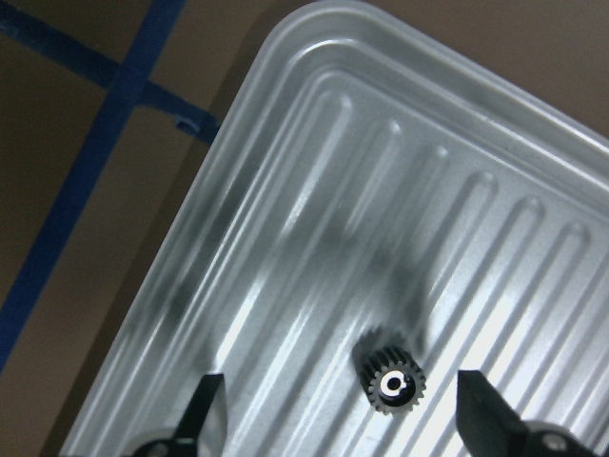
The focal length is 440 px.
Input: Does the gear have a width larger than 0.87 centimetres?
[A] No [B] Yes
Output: B
